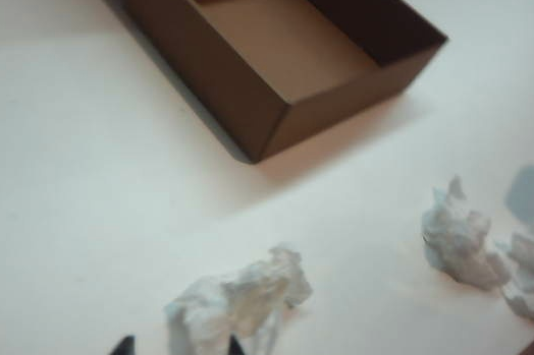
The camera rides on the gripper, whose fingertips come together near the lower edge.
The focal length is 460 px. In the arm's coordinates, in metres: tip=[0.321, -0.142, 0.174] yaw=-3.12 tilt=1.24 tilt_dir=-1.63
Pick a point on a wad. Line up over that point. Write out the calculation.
Wad: pixel (244, 305)
Spot straight below the gripper: below the image
Offset right in the image ≈ 0.048 m
Offset up in the image ≈ 0.071 m
Image right, in the arm's axes = (cos(yaw), sin(yaw)) = (cos(-3.12), sin(-3.12)) = (-1.000, -0.022)
Image up, in the arm's axes = (-sin(yaw), cos(yaw)) = (0.022, -1.000)
Move = offset right * image right + offset up * image up = 0.048 * (-1.000, -0.022) + 0.071 * (0.022, -1.000) = (-0.046, -0.072) m
Target = tip + move = (0.321, -0.142) + (-0.046, -0.072) = (0.275, -0.214) m
Distance to move = sqrt((-0.046)^2 + (-0.072)^2) = 0.085 m
Lined up already (within 0.02 m)? 0.085 >= 0.02, so no
